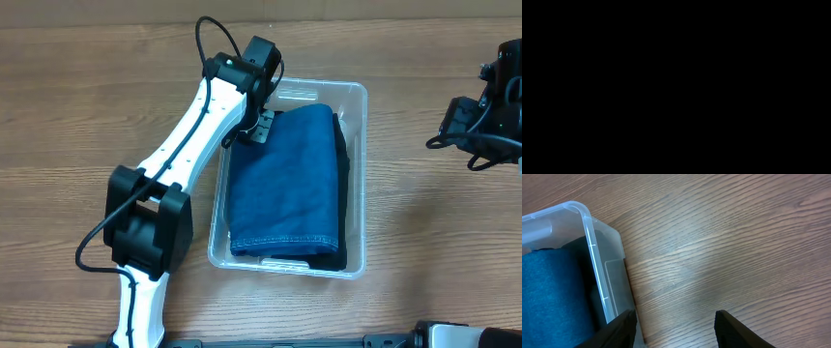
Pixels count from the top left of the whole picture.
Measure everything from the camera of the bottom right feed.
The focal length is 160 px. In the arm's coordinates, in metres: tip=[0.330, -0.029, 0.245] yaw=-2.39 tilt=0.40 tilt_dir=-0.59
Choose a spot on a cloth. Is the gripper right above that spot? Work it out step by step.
Cloth: at (546, 295)
Going straight down, the gripper lands at: (686, 272)
Offset right in the image ≈ -0.206 m
Offset up in the image ≈ -0.024 m
Image right, in the arm's axes = (cos(yaw), sin(yaw)) = (cos(-2.39), sin(-2.39)) = (-0.731, -0.683)
Image up, in the arm's axes = (-sin(yaw), cos(yaw)) = (0.683, -0.731)
Move = offset right · image right + offset up · image up = -0.206 · (-0.731, -0.683) + (-0.024) · (0.683, -0.731) = (0.134, 0.158) m
New position = tip + move = (0.330, -0.029) + (0.134, 0.158) = (0.464, 0.129) m
Distance to move = √(0.134² + 0.158²) = 0.207 m
Lined up (within 0.02 m)? 0.207 ≥ 0.02, so no
